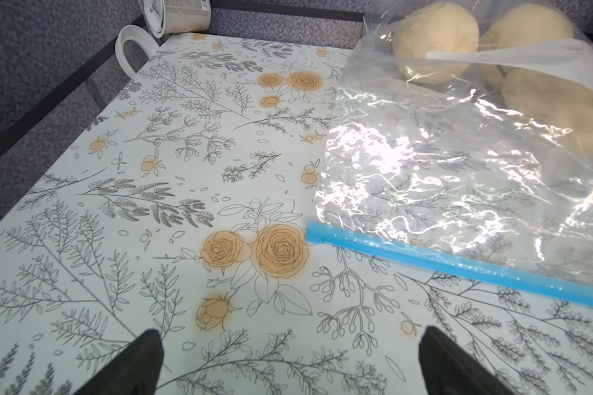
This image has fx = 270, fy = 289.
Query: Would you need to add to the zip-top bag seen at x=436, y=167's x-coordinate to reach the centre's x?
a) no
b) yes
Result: a
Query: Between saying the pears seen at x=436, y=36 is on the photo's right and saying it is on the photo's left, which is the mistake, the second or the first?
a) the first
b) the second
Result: b
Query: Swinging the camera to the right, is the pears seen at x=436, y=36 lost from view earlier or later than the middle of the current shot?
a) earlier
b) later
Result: b
